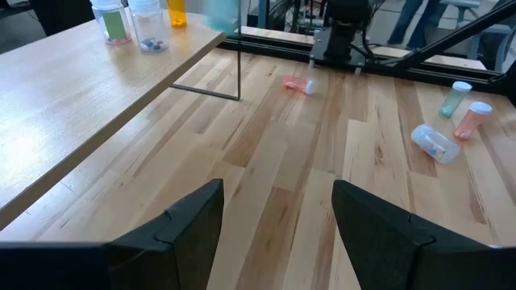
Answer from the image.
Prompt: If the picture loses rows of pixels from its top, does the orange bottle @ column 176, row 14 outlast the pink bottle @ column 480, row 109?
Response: no

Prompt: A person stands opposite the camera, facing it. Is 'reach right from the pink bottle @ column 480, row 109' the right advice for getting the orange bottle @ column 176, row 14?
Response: yes

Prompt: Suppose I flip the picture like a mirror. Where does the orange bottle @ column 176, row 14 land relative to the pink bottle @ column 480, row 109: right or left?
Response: right

